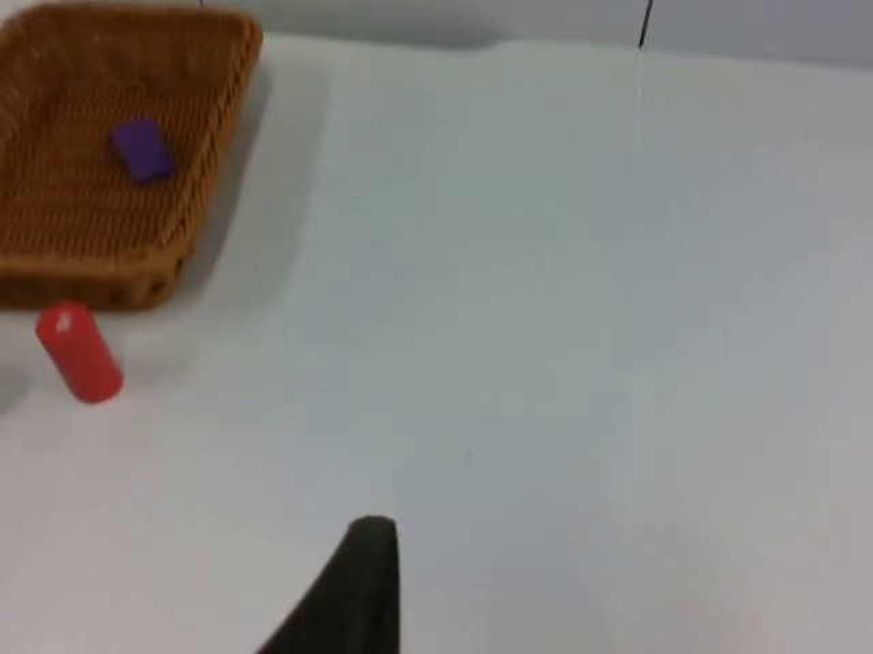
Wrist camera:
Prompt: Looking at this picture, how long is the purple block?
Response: Approx. 4.2 centimeters.

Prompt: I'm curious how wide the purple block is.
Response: Approx. 2.9 centimeters.

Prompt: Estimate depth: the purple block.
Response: Approx. 58.9 centimeters.

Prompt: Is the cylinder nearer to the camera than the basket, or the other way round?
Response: The cylinder.

